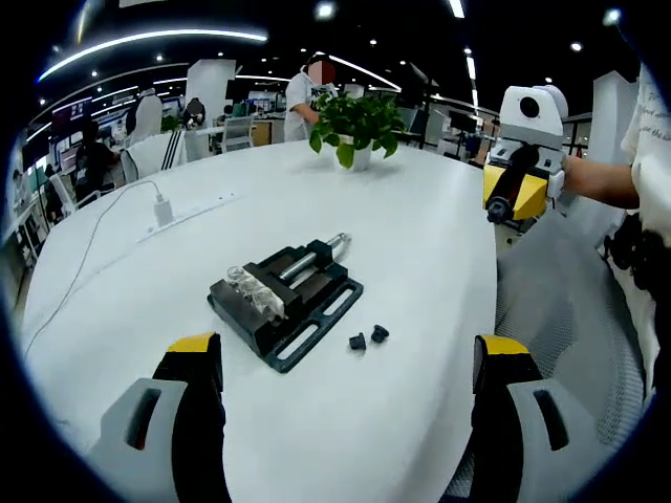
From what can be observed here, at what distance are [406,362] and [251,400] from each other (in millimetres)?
153

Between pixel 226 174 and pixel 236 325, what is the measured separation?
0.629 meters

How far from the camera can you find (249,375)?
0.539 feet

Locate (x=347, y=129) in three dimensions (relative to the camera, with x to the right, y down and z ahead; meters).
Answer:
(0.013, -0.374, 0.665)

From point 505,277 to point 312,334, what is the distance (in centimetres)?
33.9

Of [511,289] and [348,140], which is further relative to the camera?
[348,140]

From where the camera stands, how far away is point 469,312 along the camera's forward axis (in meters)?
0.254

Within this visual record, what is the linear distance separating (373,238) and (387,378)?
0.822 ft

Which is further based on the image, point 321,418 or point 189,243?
point 189,243

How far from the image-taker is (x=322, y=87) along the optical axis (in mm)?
1365

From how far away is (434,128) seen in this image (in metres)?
4.473

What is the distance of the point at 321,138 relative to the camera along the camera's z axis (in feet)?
2.346

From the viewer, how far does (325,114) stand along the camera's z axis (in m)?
0.680

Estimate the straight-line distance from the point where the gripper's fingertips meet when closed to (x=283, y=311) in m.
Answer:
0.099

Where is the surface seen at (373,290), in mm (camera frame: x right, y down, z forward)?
(39, 61, 280)

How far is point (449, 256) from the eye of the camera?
14.34 inches

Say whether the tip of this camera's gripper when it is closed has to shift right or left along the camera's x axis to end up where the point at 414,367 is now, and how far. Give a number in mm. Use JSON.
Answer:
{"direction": "right", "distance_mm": 68}

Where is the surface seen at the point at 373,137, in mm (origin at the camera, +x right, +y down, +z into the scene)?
(102, -356, 688)

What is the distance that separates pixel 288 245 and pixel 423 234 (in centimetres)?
25.7

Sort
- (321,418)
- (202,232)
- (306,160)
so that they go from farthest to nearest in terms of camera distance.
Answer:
(306,160) > (202,232) > (321,418)

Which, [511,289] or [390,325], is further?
[511,289]

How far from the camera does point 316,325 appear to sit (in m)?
0.226

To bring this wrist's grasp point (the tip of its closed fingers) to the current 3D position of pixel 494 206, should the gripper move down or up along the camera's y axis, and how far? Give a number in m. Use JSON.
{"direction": "up", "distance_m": 0.083}

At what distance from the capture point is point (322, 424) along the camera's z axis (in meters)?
0.136

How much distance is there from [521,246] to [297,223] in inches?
16.98

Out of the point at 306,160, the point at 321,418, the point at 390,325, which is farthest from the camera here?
the point at 306,160

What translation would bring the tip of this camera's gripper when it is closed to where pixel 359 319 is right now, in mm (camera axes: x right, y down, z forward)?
(14, 27, 123)
